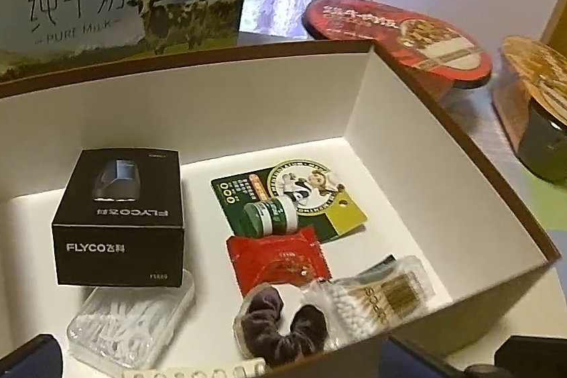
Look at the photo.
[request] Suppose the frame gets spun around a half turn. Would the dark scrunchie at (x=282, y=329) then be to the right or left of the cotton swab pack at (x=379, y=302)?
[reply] right
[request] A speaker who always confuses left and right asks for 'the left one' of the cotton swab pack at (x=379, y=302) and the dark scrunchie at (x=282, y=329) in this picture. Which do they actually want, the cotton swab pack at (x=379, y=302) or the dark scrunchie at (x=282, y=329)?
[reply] the cotton swab pack
